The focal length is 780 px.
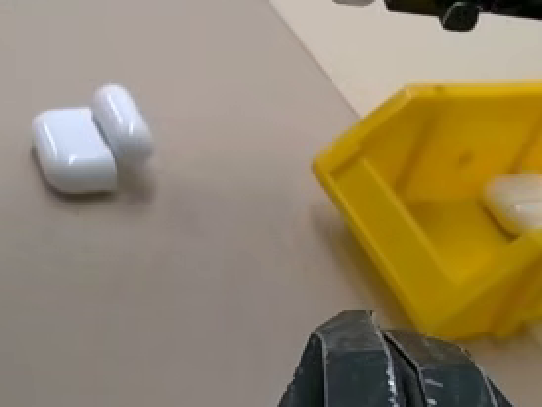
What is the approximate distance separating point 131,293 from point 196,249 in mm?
43

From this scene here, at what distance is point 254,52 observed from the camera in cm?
52.4

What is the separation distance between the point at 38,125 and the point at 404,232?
0.179m

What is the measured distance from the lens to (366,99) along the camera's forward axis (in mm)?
513

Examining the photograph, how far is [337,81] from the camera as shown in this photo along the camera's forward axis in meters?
0.520

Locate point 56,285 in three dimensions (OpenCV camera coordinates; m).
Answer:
(-0.090, 0.035, 0.333)

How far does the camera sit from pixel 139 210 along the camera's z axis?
37.9cm

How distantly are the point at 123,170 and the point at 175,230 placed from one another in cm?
4.6

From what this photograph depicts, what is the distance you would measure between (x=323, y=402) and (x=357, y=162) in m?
0.314

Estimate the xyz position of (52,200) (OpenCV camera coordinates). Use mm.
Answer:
(-100, -1, 370)

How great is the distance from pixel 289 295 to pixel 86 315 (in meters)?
0.092

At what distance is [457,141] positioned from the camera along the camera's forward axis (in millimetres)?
416

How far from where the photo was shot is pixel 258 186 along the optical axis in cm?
41.4

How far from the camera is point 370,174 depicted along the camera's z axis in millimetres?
370

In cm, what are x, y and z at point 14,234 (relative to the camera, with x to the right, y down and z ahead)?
(-11.1, 1.4, 35.0)

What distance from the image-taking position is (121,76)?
46.1cm

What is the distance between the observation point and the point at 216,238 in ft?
1.239

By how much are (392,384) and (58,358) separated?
255mm
